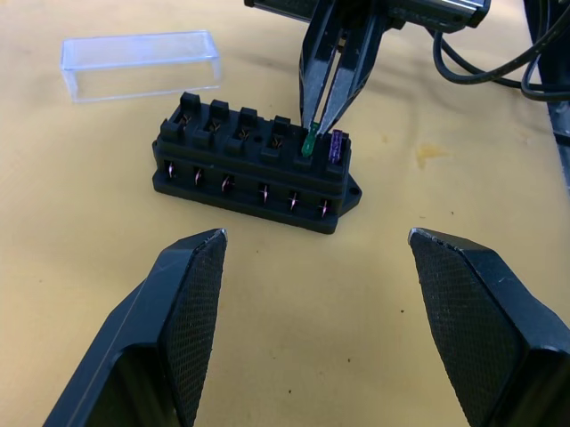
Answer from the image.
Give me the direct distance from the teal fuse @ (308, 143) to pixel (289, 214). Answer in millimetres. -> ~35 mm
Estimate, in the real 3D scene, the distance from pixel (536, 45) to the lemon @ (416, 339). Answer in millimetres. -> not in view
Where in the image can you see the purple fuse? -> (335, 145)
